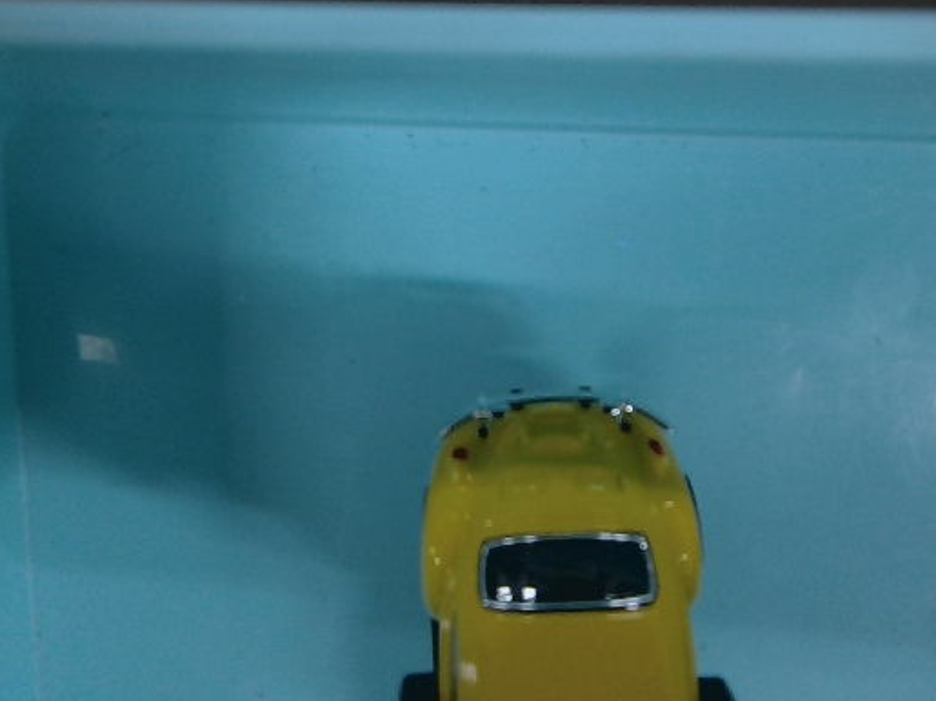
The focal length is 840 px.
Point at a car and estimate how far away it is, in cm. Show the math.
Location: (566, 554)
Edge pixels: (422, 546), (702, 546)
Span in the image = 702 - 422 = 280 px
Physical span ≈ 4.4 cm
Distance = focal length × physical span / span in the image = 840 × 4.4 / 280 = 13.2 cm
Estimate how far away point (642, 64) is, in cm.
11.4
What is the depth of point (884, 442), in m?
0.17
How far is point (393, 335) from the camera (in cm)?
18.4
